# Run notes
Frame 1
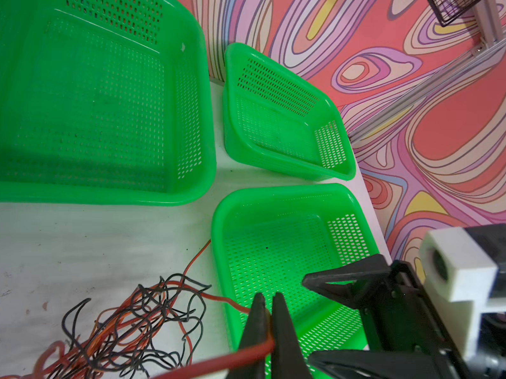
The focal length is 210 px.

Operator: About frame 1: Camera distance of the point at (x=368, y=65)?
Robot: Approximately 0.582 meters.
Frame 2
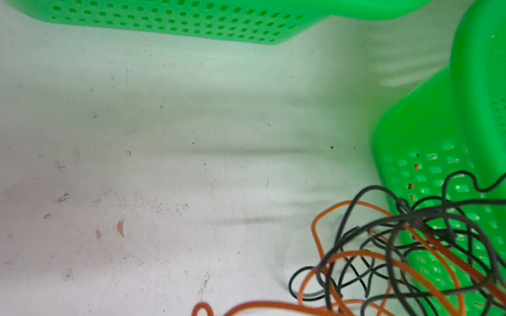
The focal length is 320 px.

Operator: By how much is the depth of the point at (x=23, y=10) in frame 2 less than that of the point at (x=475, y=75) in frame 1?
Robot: 0.413 meters.
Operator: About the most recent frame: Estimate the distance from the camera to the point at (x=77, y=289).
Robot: Approximately 0.157 meters.
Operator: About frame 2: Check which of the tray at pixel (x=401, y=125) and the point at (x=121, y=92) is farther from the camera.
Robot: The tray at pixel (x=401, y=125).
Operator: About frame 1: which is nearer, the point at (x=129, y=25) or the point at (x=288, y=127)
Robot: The point at (x=129, y=25).
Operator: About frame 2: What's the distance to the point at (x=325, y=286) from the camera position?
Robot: Approximately 0.216 meters.
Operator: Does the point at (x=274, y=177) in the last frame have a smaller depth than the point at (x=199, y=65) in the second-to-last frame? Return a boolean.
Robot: True
